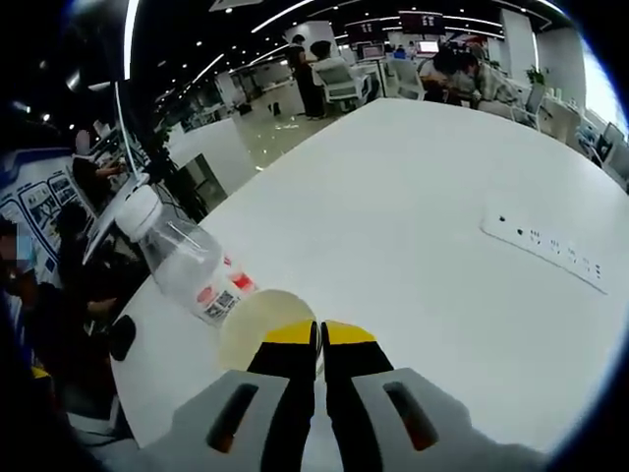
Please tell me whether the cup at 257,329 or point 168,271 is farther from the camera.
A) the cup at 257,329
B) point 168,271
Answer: A) the cup at 257,329
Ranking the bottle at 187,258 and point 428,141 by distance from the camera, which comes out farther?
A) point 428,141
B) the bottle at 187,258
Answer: A) point 428,141
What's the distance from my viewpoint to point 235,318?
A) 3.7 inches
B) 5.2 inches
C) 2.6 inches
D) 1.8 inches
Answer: B) 5.2 inches
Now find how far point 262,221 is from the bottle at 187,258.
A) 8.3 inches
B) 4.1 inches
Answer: A) 8.3 inches
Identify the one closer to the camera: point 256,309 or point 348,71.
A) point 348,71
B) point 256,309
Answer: B) point 256,309
